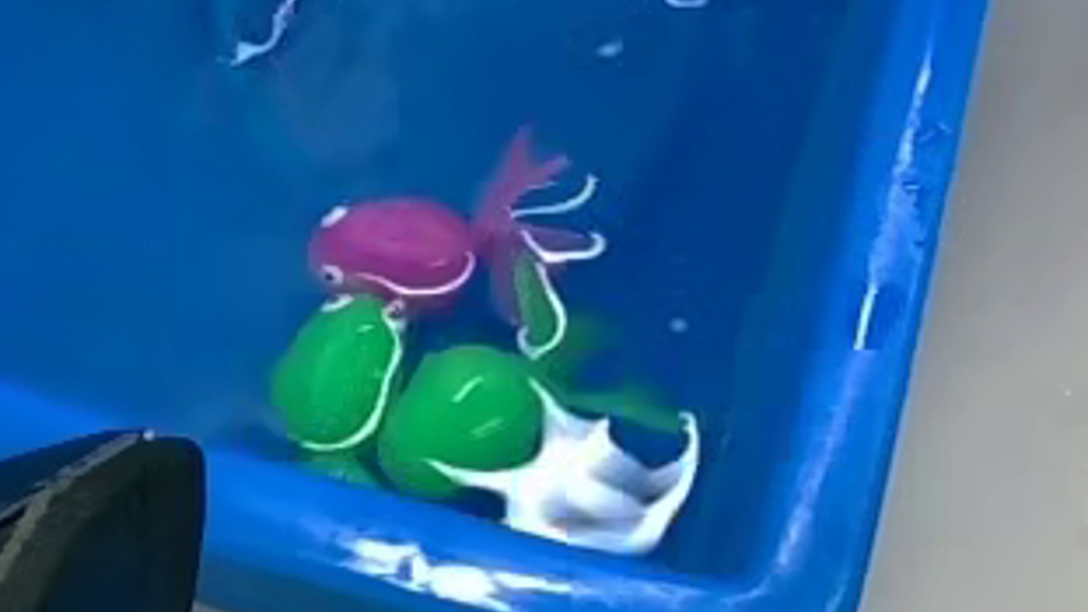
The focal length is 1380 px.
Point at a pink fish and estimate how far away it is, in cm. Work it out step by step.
Location: (407, 250)
Endpoints: (364, 293), (592, 194)
Size in the image = √((592 − 364)² + (293 − 194)²) = 249 px
Actual size ≈ 3.8 cm
Distance = focal length × actual size / size in the image = 1380 × 3.8 / 249 = 21.1 cm
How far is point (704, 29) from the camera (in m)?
0.223
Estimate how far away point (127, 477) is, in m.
0.086
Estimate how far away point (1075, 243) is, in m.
0.233
